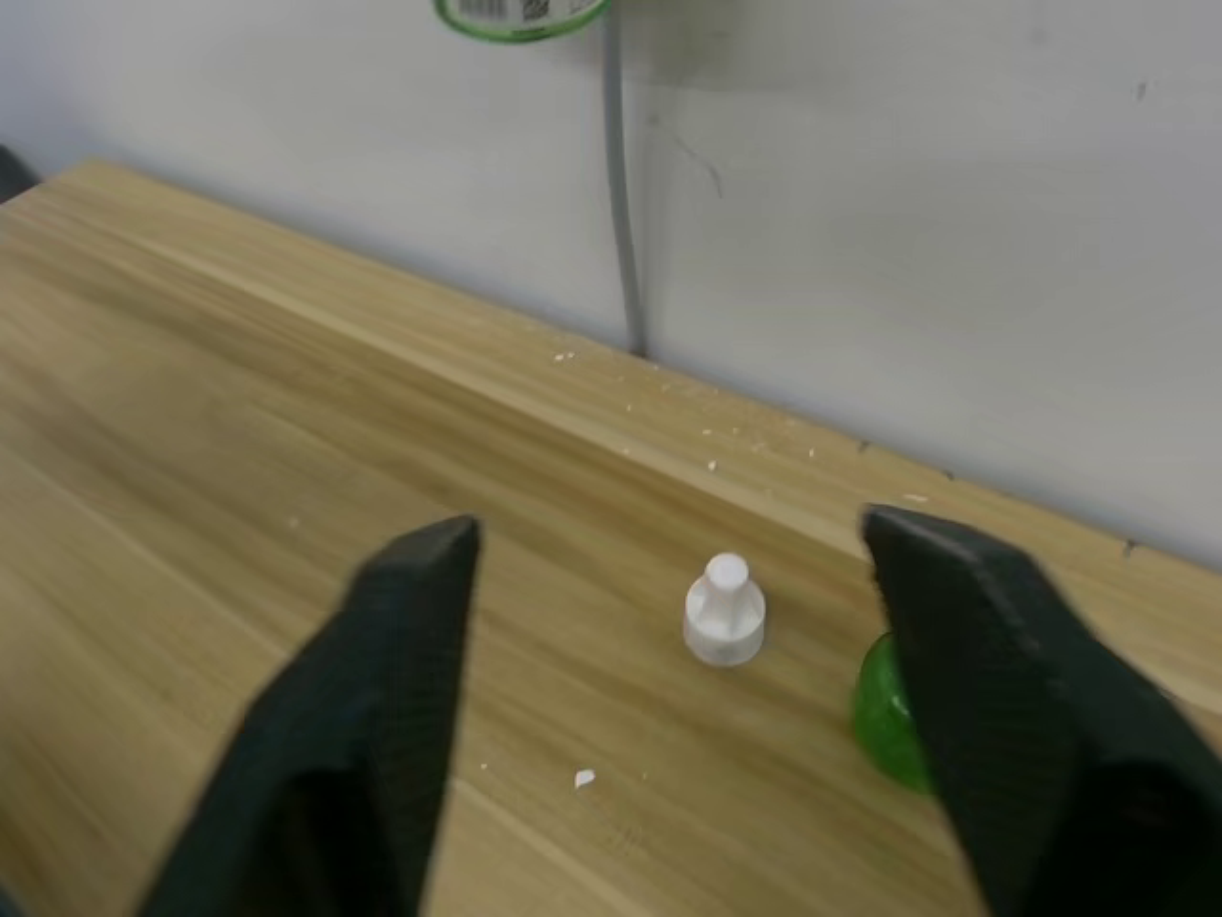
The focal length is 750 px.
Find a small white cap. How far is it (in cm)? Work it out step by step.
Pixel: (722, 621)
Endpoints: (686, 610), (764, 610)
Apparent span = 764 - 686 = 78 px
Actual span: about 2.5 cm
Distance = focal length * actual span / apparent span = 750 * 2.5 / 78 = 24.0 cm
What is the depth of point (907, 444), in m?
0.301
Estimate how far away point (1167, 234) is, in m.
0.195
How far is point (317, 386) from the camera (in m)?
0.358
